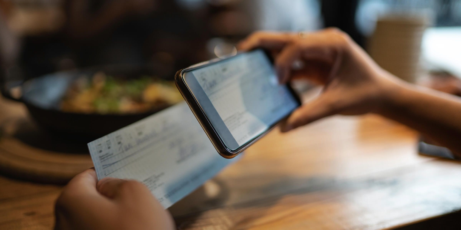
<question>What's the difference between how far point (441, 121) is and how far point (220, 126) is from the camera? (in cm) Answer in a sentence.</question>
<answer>I'd say 9.6 cm.</answer>
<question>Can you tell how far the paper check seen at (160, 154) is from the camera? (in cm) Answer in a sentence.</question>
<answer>I'd say 32.1 cm.</answer>
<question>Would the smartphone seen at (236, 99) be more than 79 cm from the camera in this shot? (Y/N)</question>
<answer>N</answer>
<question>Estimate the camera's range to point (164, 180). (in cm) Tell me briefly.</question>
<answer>Somewhere near 31.3 cm.</answer>
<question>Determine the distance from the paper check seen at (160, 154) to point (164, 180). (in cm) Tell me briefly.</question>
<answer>About 2.5 cm apart.</answer>
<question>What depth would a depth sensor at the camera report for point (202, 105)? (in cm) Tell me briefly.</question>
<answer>Around 28.3 cm.</answer>
